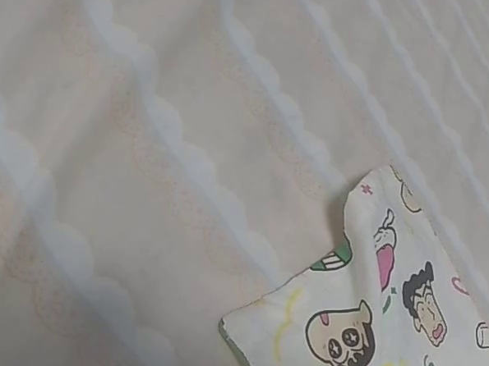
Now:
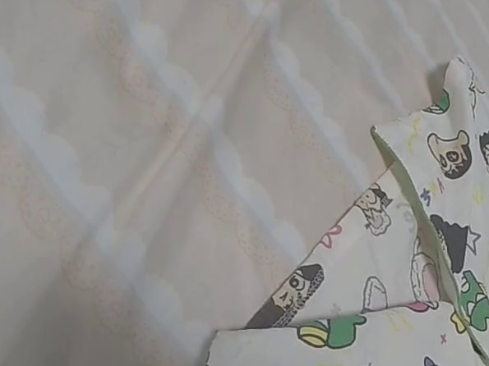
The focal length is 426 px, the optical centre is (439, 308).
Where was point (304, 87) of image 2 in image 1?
[98, 291]
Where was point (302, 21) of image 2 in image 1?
[102, 175]
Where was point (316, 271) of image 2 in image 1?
out of view
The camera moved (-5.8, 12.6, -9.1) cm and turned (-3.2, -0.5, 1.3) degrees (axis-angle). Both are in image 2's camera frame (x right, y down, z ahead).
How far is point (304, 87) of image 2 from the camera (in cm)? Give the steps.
In image 1: (98, 291)
Lens distortion: too large to triangulate
Depth by eye ≈ 24.2 cm
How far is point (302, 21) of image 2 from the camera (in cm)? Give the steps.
In image 1: (102, 175)
Lens distortion: too large to triangulate
Depth by eye ≈ 24.3 cm
